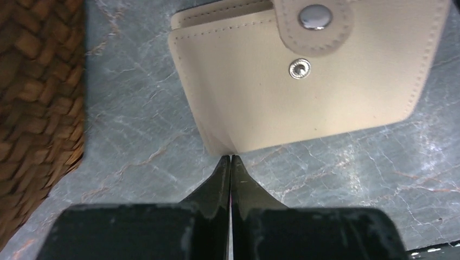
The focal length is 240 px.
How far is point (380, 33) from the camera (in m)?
0.094
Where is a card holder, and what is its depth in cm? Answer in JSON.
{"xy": [259, 108], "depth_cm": 11.9}
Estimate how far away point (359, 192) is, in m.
0.178
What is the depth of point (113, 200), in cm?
18.2
